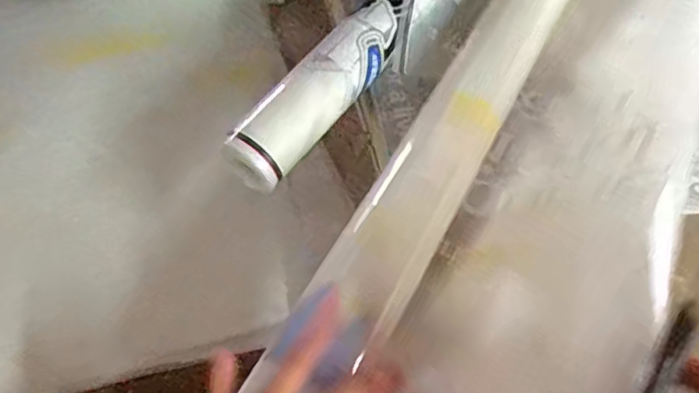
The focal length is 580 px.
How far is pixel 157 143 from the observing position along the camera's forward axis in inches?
25.39

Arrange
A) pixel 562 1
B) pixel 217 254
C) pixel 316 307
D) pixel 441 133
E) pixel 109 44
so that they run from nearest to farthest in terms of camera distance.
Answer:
pixel 316 307 → pixel 441 133 → pixel 562 1 → pixel 217 254 → pixel 109 44

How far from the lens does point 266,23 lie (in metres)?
0.707

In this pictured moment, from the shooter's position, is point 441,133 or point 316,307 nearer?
point 316,307

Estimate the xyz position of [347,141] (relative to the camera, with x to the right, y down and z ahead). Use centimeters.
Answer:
(-0.1, -5.4, 57.6)

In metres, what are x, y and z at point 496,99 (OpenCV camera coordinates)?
(0.111, -0.073, 0.435)

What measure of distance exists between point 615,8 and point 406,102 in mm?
214

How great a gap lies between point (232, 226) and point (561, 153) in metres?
0.303

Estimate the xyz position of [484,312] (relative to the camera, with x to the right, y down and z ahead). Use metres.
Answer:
(0.079, 0.067, 0.334)

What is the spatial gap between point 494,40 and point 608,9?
5.77 inches

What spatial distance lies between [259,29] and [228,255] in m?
0.297

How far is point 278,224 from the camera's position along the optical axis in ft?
1.860

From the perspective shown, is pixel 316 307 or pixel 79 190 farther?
pixel 79 190

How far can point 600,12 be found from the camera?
20.50 inches

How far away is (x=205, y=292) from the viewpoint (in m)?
0.554

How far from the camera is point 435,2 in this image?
48.9 cm

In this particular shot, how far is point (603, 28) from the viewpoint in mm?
505

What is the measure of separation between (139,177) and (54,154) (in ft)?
0.276

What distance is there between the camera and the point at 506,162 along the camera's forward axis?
0.434 meters

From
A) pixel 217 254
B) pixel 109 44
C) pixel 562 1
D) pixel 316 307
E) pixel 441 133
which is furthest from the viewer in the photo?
pixel 109 44

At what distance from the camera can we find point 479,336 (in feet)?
1.078

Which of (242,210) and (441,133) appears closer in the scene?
(441,133)

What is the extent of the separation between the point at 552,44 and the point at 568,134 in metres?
0.115
